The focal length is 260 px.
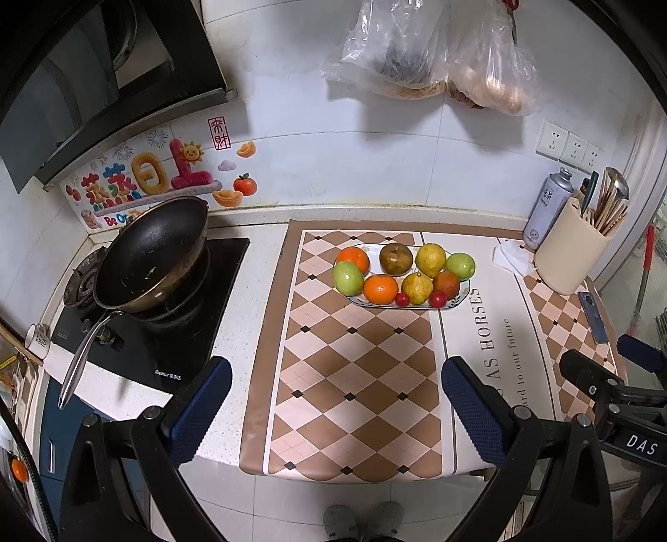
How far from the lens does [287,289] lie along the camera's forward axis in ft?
1.675

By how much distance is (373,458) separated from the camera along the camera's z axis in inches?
12.20

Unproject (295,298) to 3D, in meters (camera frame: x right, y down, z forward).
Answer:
(-0.079, 0.030, 0.497)

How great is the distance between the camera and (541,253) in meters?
0.490

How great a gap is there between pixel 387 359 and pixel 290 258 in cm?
30.3

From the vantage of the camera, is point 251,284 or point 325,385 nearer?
point 325,385

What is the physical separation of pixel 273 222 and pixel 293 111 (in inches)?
11.66

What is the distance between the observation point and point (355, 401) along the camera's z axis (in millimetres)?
369

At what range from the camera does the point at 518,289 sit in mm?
479

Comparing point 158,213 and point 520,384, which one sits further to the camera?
point 158,213

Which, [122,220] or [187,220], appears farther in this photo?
[122,220]

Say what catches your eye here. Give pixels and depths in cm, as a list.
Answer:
- reddish fruit (445, 284): 43.3 cm
- black wok (151, 254): 50.4 cm
- oval patterned plate (462, 297): 44.8 cm
- brown pear (396, 259): 46.9 cm

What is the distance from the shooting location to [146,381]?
0.379 meters

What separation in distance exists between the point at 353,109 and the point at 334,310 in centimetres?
39.7

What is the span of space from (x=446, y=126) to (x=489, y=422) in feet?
1.789

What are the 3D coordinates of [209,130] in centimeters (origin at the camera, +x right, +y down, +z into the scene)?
(-28.0, -33.8, 44.5)

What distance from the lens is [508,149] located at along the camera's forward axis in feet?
1.414

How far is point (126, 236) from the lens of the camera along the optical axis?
466 mm
